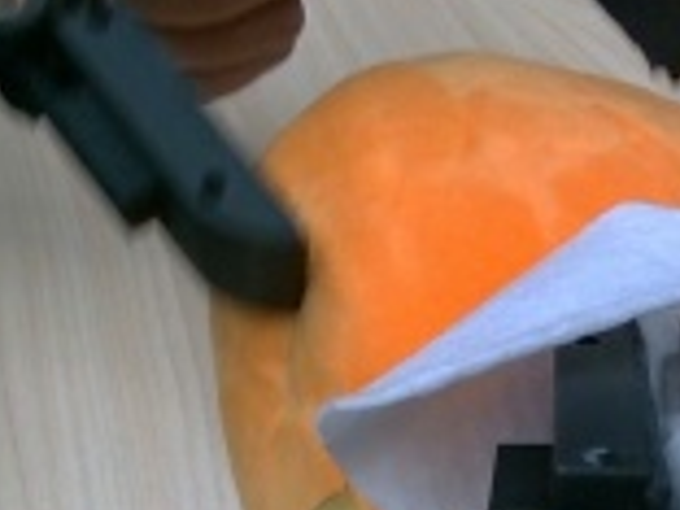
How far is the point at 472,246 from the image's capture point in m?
0.112

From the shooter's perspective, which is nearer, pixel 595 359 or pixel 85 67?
pixel 595 359

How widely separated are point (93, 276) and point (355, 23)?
0.495 feet

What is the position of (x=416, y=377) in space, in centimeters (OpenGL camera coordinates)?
(0.8, -1.2, -9.6)

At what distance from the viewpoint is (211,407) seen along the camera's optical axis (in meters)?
0.261

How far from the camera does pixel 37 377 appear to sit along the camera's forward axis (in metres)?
0.281

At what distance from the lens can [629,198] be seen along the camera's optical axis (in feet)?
0.379

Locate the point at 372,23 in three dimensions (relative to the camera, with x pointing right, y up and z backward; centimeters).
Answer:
(1.5, 9.1, -38.8)

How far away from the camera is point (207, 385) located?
0.266m

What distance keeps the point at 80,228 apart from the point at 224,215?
20.9cm

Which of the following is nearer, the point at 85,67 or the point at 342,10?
the point at 85,67

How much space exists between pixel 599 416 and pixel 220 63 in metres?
0.161

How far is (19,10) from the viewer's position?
0.142 m

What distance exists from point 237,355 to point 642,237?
0.066 m

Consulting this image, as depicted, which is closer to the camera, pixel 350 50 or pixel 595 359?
pixel 595 359

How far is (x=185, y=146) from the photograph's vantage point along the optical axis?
0.423ft

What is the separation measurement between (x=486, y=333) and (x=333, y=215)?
0.043 meters

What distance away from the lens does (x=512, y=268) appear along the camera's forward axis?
0.354ft

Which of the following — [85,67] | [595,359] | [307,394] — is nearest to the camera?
[595,359]

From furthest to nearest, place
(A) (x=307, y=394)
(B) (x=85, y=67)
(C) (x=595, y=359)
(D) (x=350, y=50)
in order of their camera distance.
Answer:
1. (D) (x=350, y=50)
2. (B) (x=85, y=67)
3. (A) (x=307, y=394)
4. (C) (x=595, y=359)

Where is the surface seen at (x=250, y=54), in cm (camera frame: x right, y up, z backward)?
(-1.8, 4.5, -22.7)

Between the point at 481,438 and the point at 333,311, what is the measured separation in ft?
0.097

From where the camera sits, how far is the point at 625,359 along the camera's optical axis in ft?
0.292
